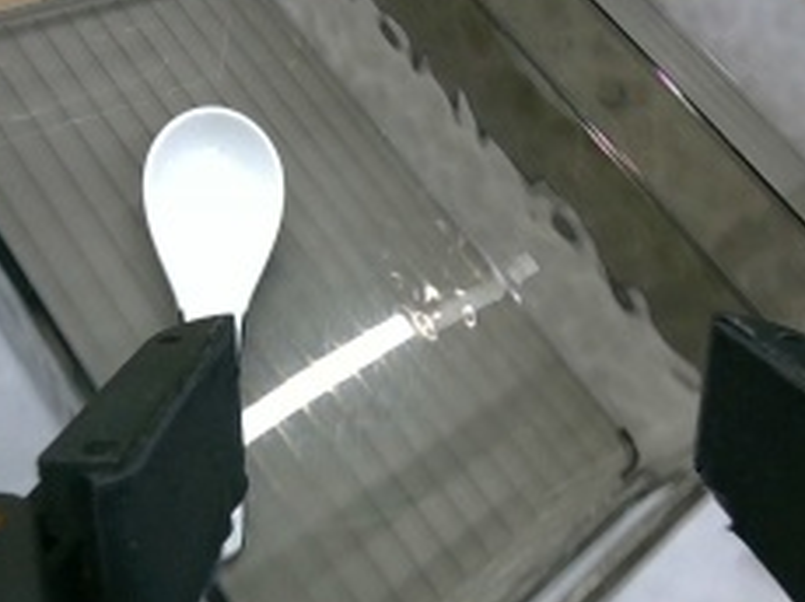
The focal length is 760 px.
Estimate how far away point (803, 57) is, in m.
0.346
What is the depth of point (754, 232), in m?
0.237
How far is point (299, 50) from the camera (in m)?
0.297
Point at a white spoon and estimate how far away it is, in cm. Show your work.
Location: (215, 173)
Edge pixels: (152, 227), (278, 227)
Size in the image = 278 − 152 = 126 px
Physical size ≈ 3.7 cm
Distance from the camera = focal length × physical size / size in the image = 760 × 3.7 / 126 = 22.3 cm
